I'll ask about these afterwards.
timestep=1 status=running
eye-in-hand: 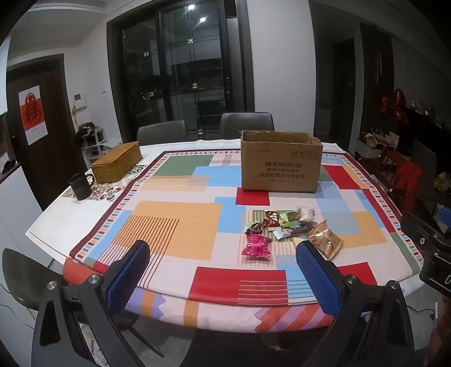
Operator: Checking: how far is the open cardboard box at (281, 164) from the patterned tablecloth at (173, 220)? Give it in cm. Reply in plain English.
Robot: It comes to 32.5 cm.
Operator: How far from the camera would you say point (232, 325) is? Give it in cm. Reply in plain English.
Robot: Roughly 21.9 cm from the viewpoint.
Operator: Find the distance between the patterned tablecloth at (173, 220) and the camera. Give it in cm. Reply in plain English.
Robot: The depth is 44.4 cm.
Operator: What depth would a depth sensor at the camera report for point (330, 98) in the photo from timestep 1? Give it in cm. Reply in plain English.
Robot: The depth is 292.1 cm.
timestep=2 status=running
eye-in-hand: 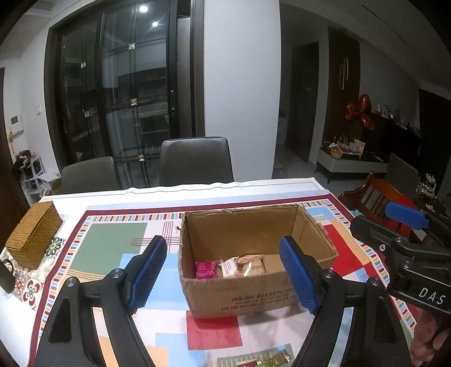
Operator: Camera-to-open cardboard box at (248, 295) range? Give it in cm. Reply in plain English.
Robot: Approximately 21.4 cm.
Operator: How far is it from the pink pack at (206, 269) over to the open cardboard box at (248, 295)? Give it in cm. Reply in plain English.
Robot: I get 12.5 cm.
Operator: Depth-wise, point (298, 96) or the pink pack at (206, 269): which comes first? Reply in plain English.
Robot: The pink pack at (206, 269) is closest.
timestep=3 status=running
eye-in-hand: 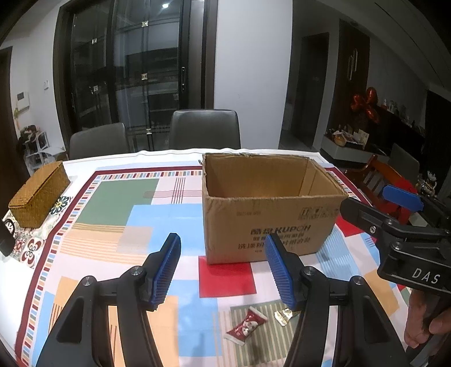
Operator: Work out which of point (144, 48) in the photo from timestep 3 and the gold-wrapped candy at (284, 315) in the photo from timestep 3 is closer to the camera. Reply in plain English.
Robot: The gold-wrapped candy at (284, 315) in the photo from timestep 3 is closer.
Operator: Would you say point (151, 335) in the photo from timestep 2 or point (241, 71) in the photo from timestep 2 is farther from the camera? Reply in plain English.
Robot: Point (241, 71) in the photo from timestep 2 is farther.
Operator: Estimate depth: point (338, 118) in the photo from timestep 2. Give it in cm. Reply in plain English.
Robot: Maybe 207.5 cm.
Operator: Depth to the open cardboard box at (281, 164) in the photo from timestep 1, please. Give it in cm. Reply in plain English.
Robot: Close to 46.7 cm.
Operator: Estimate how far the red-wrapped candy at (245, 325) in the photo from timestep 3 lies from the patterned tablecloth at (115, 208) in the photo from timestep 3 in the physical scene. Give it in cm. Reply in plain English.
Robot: roughly 40.5 cm
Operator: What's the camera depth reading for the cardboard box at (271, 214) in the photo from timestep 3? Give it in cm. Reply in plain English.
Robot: Its depth is about 23.3 cm.
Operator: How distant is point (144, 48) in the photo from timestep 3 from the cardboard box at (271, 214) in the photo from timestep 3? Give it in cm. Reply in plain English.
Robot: Approximately 156.3 cm.
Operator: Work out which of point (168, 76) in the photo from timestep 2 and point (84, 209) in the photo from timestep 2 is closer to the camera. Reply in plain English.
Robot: Point (84, 209) in the photo from timestep 2 is nearer.
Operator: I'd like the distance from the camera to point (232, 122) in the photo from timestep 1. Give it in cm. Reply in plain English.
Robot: 117.7 cm or so.
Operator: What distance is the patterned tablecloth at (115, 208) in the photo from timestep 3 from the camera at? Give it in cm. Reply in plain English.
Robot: It's 39.8 cm away.
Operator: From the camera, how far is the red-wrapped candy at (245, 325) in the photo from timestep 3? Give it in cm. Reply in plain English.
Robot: That's 19.2 cm.
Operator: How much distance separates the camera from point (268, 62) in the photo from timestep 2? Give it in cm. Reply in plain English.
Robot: 109.4 cm from the camera.
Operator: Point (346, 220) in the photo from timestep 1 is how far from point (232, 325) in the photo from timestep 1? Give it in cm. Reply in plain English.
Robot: Close to 37.8 cm.
